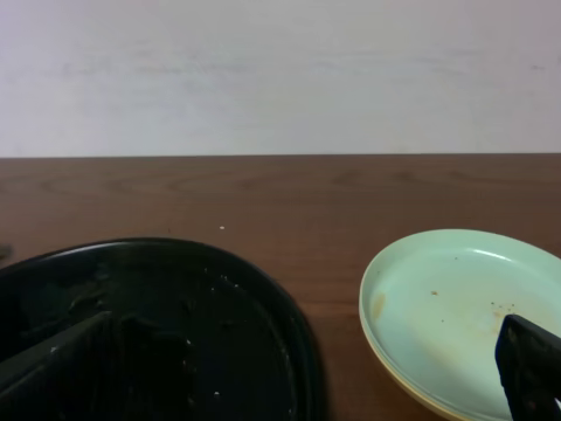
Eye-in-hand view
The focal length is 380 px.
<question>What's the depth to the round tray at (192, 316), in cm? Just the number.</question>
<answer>33.3</answer>
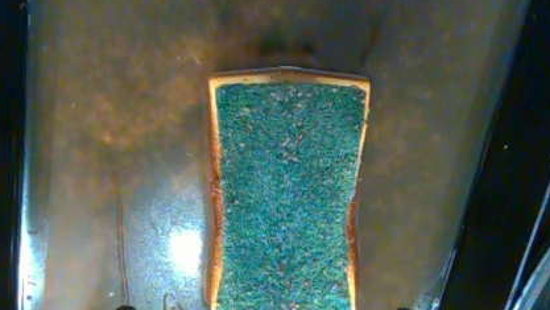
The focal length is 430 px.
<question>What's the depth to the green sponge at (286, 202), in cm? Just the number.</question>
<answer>13.8</answer>
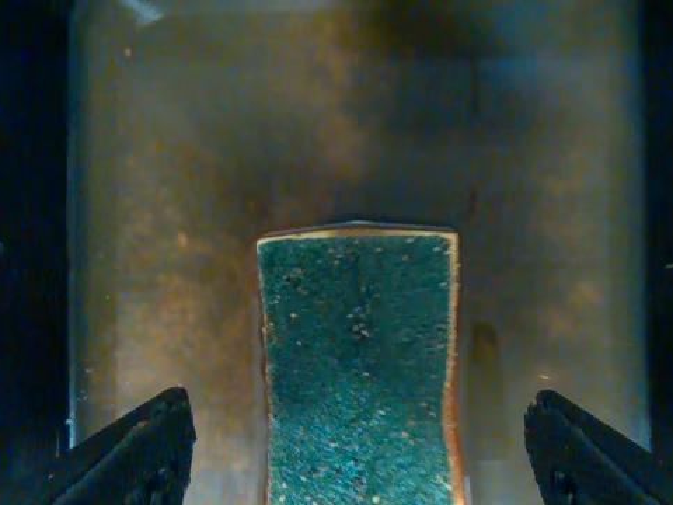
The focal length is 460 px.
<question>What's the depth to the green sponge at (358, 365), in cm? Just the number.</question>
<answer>11.6</answer>
